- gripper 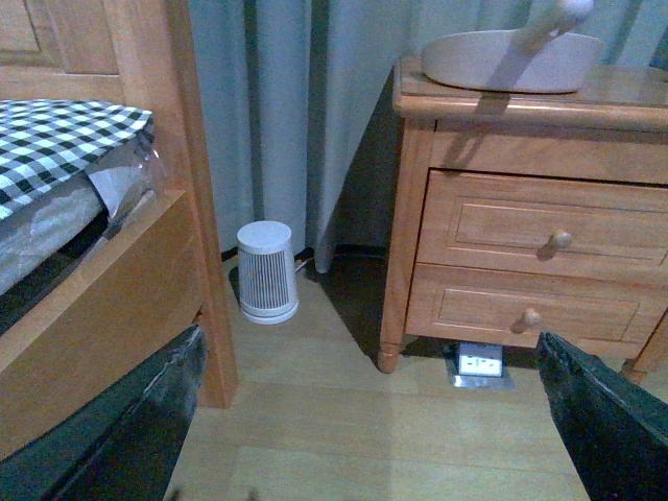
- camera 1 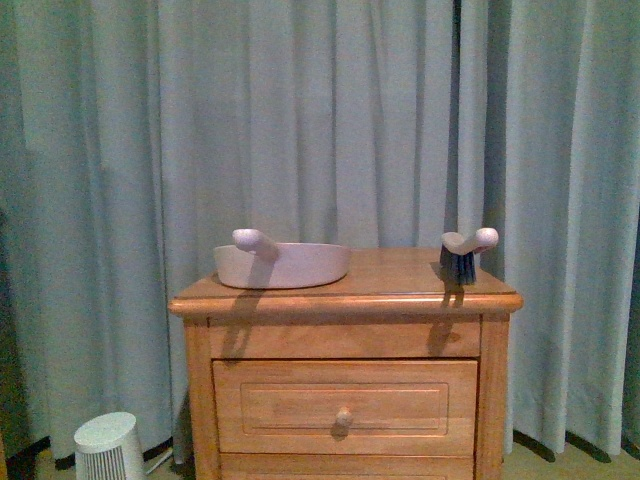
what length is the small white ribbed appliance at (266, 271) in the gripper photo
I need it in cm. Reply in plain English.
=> Around 21.2 cm, longest side.
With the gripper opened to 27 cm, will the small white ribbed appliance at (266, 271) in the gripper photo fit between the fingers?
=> Yes
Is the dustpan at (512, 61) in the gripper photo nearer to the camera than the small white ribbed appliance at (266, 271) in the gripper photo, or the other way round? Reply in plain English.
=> The dustpan.
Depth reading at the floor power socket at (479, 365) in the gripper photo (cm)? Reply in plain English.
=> Depth: 73.0 cm.
